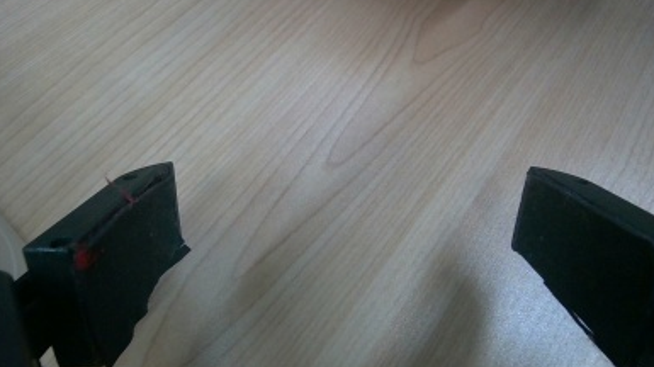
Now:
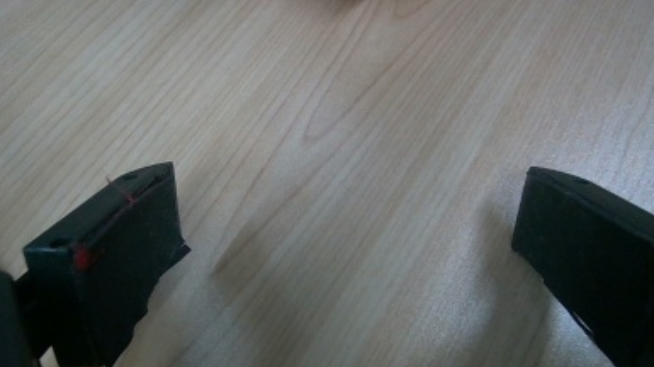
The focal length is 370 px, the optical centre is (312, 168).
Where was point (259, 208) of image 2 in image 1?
[282, 222]
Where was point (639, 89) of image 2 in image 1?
[620, 149]
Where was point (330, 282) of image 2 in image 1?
[343, 295]
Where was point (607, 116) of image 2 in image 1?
[592, 169]
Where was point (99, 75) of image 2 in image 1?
[138, 85]
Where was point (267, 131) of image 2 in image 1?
[293, 153]
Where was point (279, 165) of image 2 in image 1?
[302, 185]
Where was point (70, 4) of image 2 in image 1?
[113, 16]
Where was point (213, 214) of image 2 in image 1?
[239, 225]
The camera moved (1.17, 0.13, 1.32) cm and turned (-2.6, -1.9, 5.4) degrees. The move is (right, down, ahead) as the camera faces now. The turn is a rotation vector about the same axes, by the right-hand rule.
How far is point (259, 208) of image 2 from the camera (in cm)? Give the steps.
Same point in image 1: (282, 222)
Lens distortion: small
Without the rotation = (282, 222) rotated by (2.6, 1.9, -5.4) degrees = (299, 207)
Shift in x = 299 − 259 = 40 px
Pixels from centre = 299 − 312 = -13 px
Depth = (focal length × move right − pixels from centre × move ahead) ÷ shift = (370 × 1.17 − (-13) × 1.32) ÷ 40 = (432.9 − (-17.16)) ÷ 40 = 450.06 ÷ 40 = 11.3 cm
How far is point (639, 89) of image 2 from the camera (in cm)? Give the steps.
Same point in image 1: (620, 149)
Lens distortion: small
Without the rotation = (620, 149) rotated by (2.6, 1.9, -5.4) degrees = (639, 101)
Shift in y = 101 − 89 = 12 px
Pixels from centre = 101 − 168 = -67 px
Depth = (focal length × move down − pixels from centre × move ahead) ÷ shift = (370 × 0.13 − (-67) × 1.32) ÷ 12 = (48.1 − (-88.44)) ÷ 12 = 136.54 ÷ 12 = 11.4 cm
